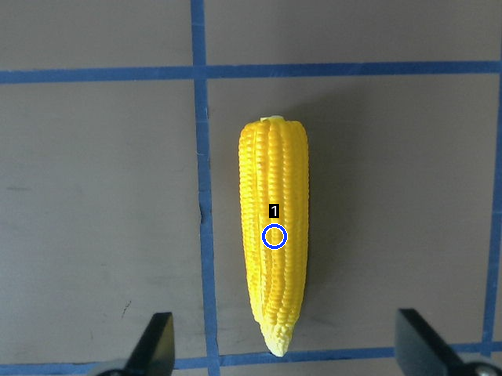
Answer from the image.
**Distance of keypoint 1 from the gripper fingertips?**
approx 96 millimetres

